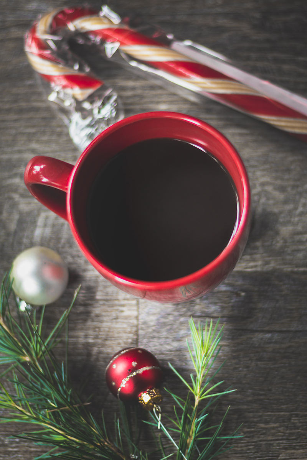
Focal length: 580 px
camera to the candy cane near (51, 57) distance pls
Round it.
approx. 15 inches
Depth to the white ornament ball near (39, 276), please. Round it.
approx. 13 inches
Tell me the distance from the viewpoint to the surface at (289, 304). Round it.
approx. 13 inches
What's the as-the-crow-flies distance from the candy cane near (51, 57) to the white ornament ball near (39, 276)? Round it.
approx. 6 inches
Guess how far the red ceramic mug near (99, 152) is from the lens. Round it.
approx. 12 inches
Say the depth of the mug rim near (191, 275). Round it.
approx. 10 inches
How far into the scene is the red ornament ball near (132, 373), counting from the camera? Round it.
approx. 12 inches
